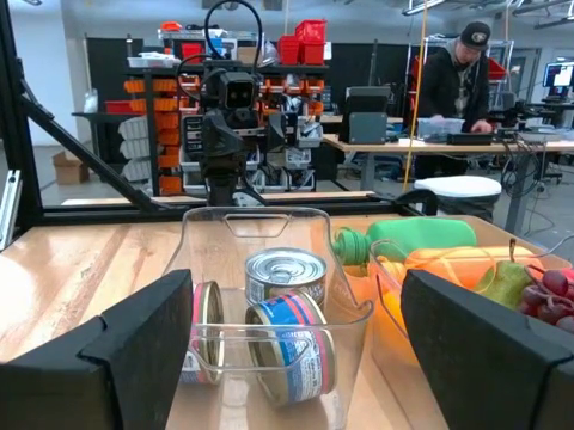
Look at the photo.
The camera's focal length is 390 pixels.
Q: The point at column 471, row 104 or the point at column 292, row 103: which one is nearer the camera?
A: point at column 292, row 103
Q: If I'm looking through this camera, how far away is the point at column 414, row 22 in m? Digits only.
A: 5.10
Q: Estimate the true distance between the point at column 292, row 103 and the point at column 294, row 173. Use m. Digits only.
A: 0.43
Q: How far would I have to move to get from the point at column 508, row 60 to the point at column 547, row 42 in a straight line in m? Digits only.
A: 0.57
